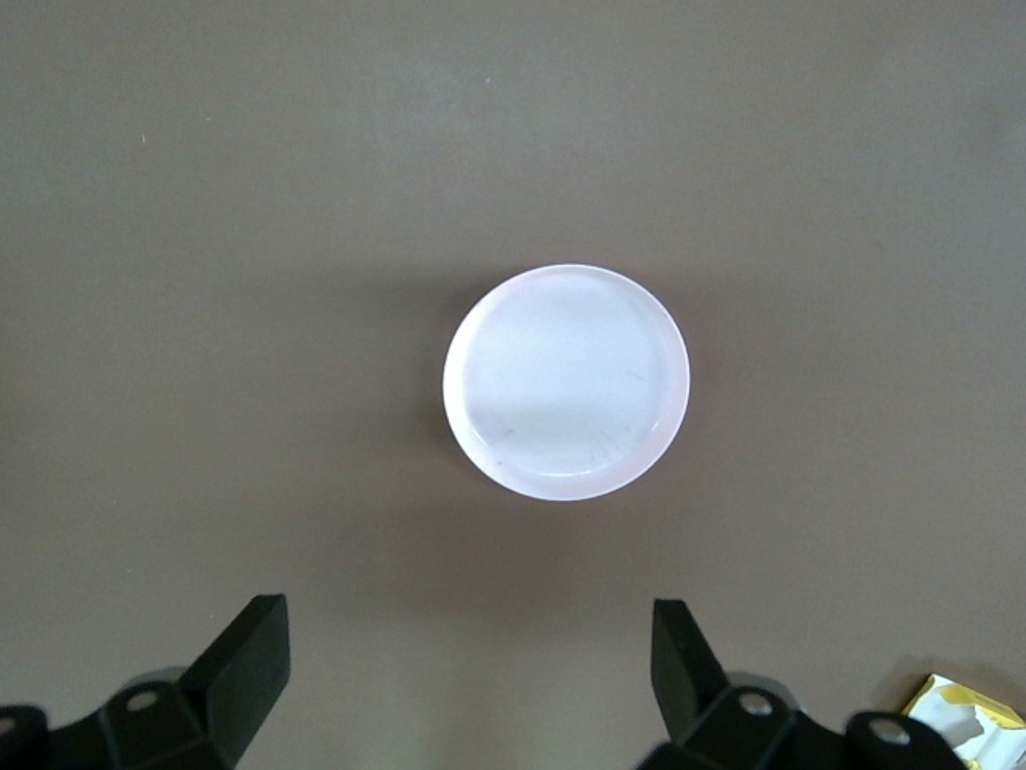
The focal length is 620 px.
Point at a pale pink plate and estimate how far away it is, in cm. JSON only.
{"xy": [566, 382], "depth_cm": 47.9}
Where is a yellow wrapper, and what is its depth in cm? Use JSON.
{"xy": [962, 706], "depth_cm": 56.9}
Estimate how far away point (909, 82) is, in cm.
42.5
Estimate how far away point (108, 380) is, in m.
0.474
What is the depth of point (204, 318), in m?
0.462
